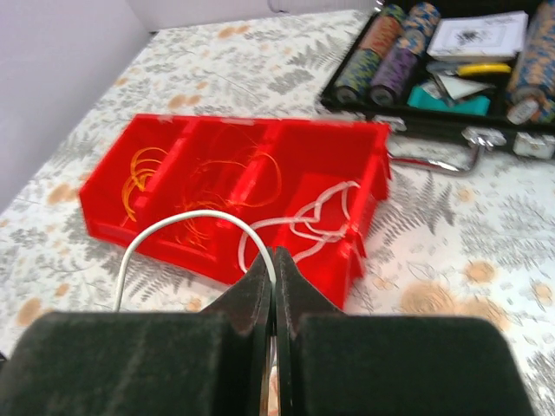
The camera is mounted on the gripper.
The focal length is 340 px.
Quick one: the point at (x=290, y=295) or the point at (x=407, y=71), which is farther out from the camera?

point at (x=407, y=71)

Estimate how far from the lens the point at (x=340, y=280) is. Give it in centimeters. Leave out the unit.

27.1

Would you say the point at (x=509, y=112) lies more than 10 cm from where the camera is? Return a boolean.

true

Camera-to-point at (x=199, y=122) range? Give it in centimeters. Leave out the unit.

41.9

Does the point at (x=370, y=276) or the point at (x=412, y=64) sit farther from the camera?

point at (x=412, y=64)

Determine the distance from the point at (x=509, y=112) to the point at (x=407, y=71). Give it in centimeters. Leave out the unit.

12.1

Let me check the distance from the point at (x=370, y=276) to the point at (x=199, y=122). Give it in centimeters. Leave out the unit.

27.0

